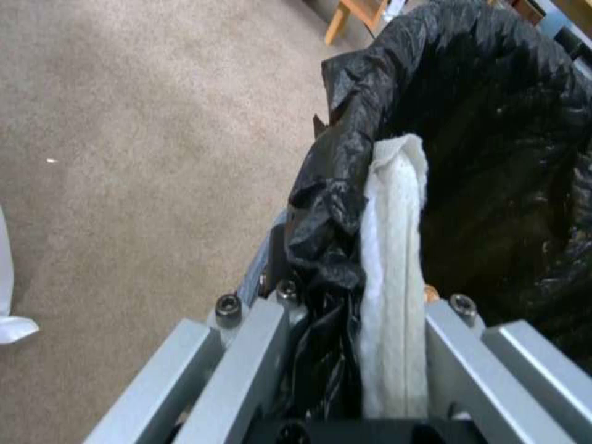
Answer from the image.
Of the spot at pixel (67, 45) and the spot at pixel (432, 316), the one sitting further away is the spot at pixel (67, 45).
From the viewpoint of this photo, the spot at pixel (25, 147) is 19 inches away.
Relative to the camera, the spot at pixel (268, 21) sits at a depth of 44 inches.
